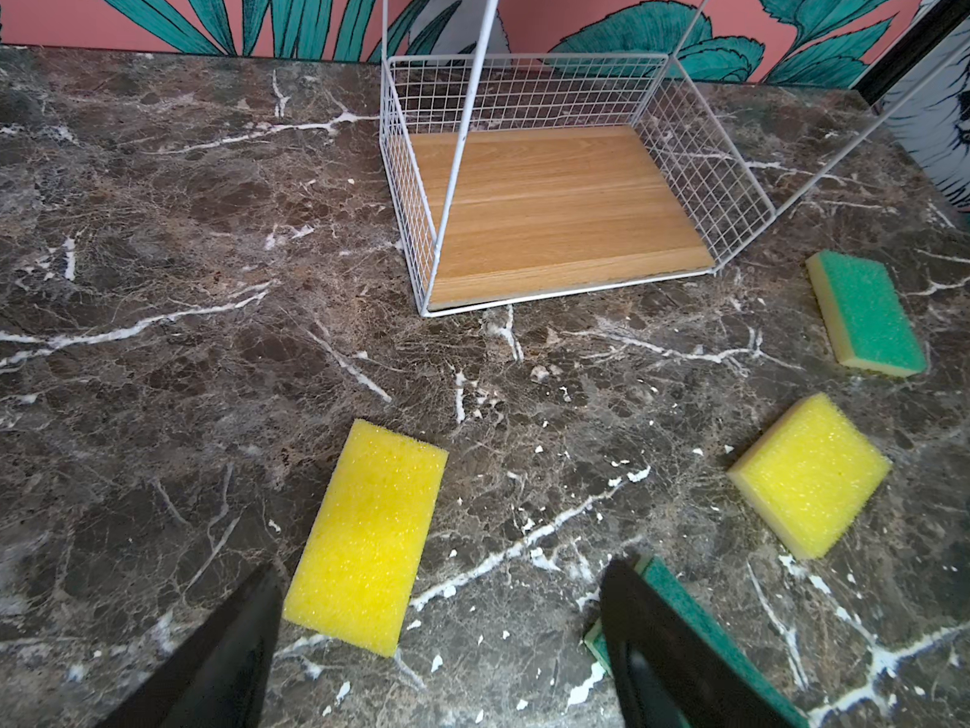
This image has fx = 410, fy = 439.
Query: If a robot that mixes up left and right were told to grab the one on the right in this view, which of the yellow sponge @ (x=349, y=591) or the green sponge @ (x=868, y=325) would it grab?
Result: The yellow sponge
Query: To tow the green sponge @ (x=868, y=325) toward the nearer side edge of the picture, do you pull it left?
Result: No
Query: Suppose someone stood far beyond both objects, looking straight back toward the camera. Which would be nearer to them, the yellow sponge @ (x=349, y=591) or the green sponge @ (x=868, y=325)?
Result: The green sponge
Query: In a camera frame with z pointing forward, is the z-offset from the green sponge @ (x=868, y=325) to the yellow sponge @ (x=349, y=591) positive or negative?
Result: Negative
